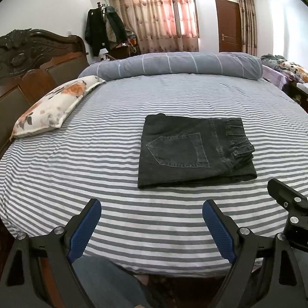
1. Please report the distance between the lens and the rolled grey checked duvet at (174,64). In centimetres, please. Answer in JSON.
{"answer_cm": 93.7}
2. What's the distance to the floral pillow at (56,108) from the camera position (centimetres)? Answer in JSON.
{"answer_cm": 52.5}
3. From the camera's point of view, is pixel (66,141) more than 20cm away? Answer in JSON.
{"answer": true}
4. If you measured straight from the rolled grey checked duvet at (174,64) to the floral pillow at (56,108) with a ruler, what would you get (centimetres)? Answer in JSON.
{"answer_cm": 85.5}
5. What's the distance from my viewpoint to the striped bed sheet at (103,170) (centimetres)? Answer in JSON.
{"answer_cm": 35.1}
